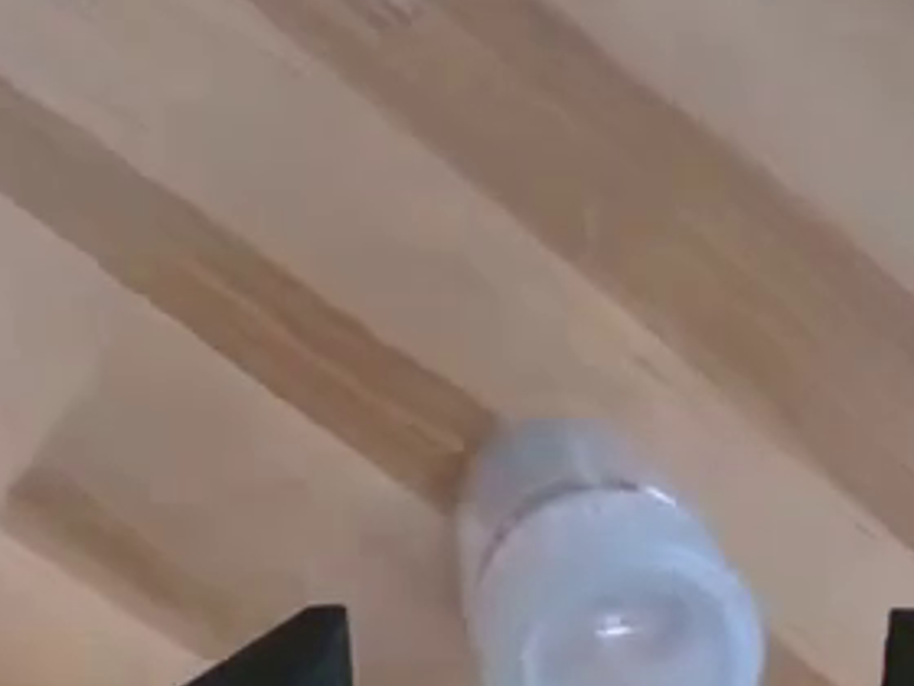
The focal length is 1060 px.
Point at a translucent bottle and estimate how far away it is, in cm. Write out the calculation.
Location: (615, 622)
Edges: (470, 633), (730, 568)
Apparent size = sqrt((730 - 470)**2 + (633 - 568)**2) = 268 px
Real size ~ 3.1 cm
Distance from the camera = focal length * real size / apparent size = 1060 * 3.1 / 268 = 12.3 cm
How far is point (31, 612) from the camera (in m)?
0.169
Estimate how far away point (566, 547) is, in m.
0.123
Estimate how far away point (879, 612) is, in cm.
18.7
